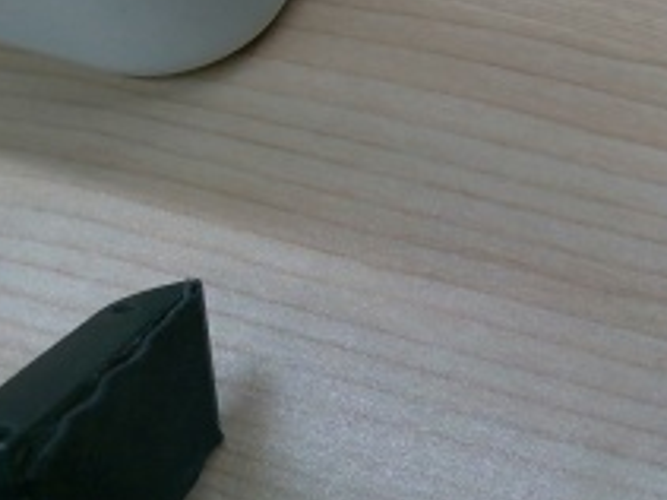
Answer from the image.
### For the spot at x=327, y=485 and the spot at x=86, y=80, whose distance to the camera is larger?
The spot at x=86, y=80

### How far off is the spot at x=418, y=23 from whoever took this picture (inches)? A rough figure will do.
About 5 in

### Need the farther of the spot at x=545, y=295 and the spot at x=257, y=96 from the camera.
The spot at x=257, y=96

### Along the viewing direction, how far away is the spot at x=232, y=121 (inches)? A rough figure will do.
About 5 in

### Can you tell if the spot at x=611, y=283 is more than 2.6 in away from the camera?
Yes

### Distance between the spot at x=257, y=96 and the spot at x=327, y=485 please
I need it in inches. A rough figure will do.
About 3 in

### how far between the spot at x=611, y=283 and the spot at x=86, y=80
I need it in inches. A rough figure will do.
About 4 in

